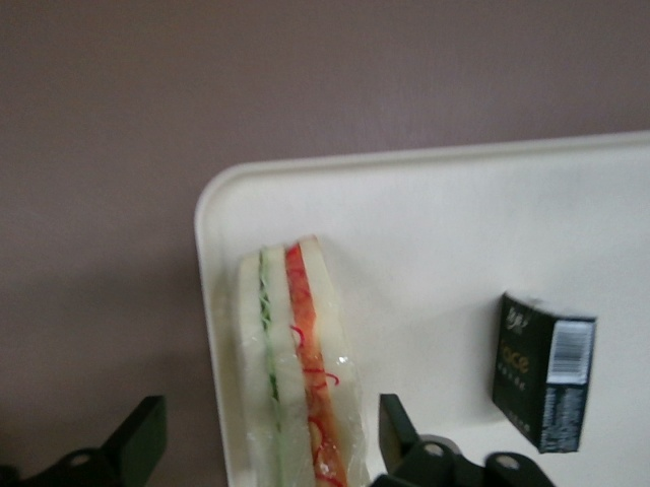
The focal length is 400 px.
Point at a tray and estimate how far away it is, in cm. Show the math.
Location: (428, 232)
Opposite edges: (421, 150), (429, 432)
Apparent size = sqrt((429 - 421)**2 + (432 - 150)**2) = 282 px
Actual size ~ 18.1 cm
Depth = focal length * actual size / apparent size = 400 * 18.1 / 282 = 25.7 cm
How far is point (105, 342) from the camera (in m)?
0.240
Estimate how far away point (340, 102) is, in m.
0.234
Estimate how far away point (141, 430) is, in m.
0.120
